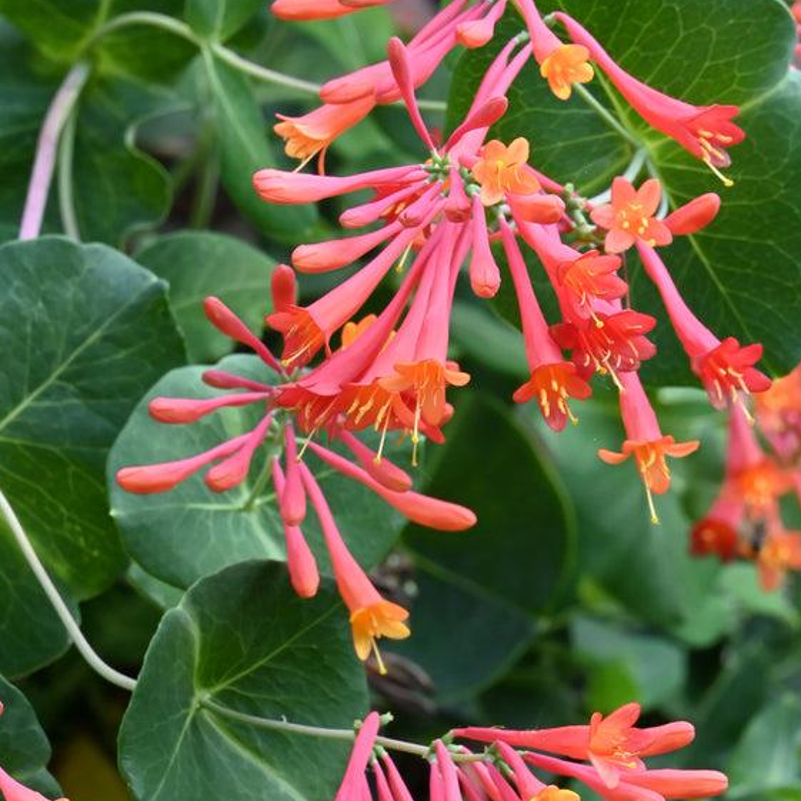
Question: What's the distance from my viewpoint to the green stem at pixel x=331, y=733? Don't use digits.
Answer: forty-four centimetres

Question: How far away from the viewer does the spot at x=39, y=506 sit? Don't use digits.
Answer: forty-eight centimetres

Question: How far is the spot at x=397, y=404 from me, looking through this camera? Don't use digits.
Answer: forty-three centimetres

Question: Compute the depth of the spot at x=233, y=710 in camera coordinates. Don't use digits.
Answer: forty-five centimetres

